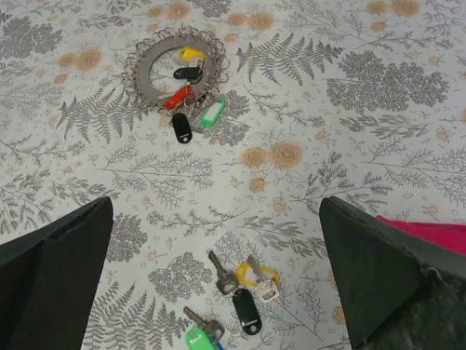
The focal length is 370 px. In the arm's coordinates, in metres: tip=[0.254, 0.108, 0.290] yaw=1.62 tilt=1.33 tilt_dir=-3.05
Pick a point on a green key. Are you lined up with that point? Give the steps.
Green key: at (200, 344)
Going straight down, the gripper lands at: (265, 287)
Offset right in the picture ≈ -0.069 m
Offset up in the picture ≈ -0.058 m
Picture right, in the arm's axes = (cos(yaw), sin(yaw)) = (cos(1.62), sin(1.62)) = (-0.049, 0.999)
Picture up, in the arm's axes = (-sin(yaw), cos(yaw)) = (-0.999, -0.049)
Move = offset right × picture right + offset up × picture up = -0.069 × (-0.049, 0.999) + (-0.058) × (-0.999, -0.049) = (0.061, -0.066) m
Goal = tip + move = (0.254, 0.108) + (0.061, -0.066) = (0.315, 0.042) m
Length of the move = √(0.061² + (-0.066)²) = 0.090 m
Lined up (within 0.02 m)? 0.090 ≥ 0.02, so no
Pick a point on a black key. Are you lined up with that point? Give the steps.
Black key: at (247, 313)
Going straight down, the gripper lands at: (265, 287)
Offset right in the picture ≈ -0.020 m
Offset up in the picture ≈ -0.027 m
Picture right, in the arm's axes = (cos(yaw), sin(yaw)) = (cos(1.62), sin(1.62)) = (-0.049, 0.999)
Picture up, in the arm's axes = (-sin(yaw), cos(yaw)) = (-0.999, -0.049)
Move = offset right × picture right + offset up × picture up = -0.020 × (-0.049, 0.999) + (-0.027) × (-0.999, -0.049) = (0.028, -0.019) m
Goal = tip + move = (0.254, 0.108) + (0.028, -0.019) = (0.282, 0.089) m
Length of the move = √(0.028² + (-0.019)²) = 0.034 m
Lined up (within 0.02 m)? 0.034 ≥ 0.02, so no
